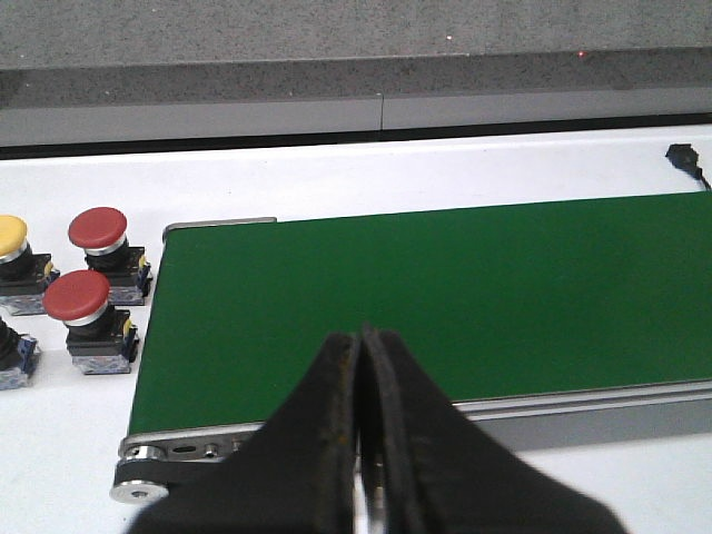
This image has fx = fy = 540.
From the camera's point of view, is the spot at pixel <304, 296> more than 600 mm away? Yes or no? No
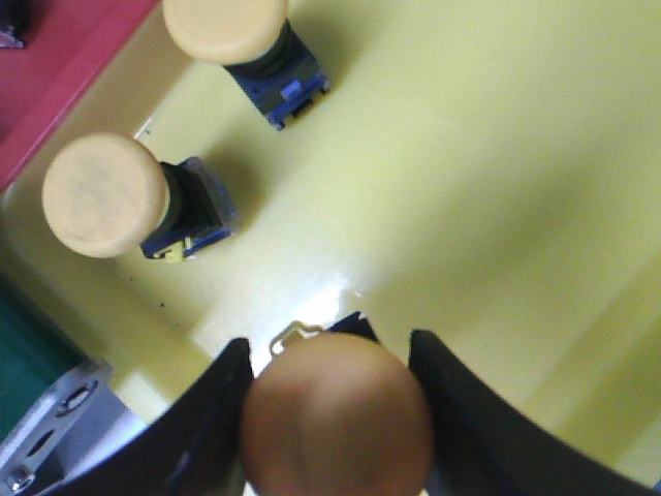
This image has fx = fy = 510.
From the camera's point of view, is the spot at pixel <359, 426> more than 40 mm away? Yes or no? Yes
